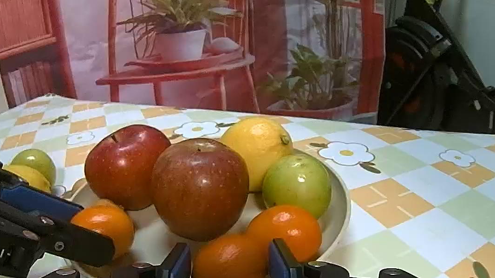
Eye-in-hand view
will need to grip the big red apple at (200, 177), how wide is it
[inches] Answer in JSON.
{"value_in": 2.2}
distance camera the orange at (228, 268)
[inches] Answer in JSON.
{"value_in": 5.3}
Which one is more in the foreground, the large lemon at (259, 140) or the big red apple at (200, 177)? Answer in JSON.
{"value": "big red apple"}
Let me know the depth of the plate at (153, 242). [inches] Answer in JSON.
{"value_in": 8.8}
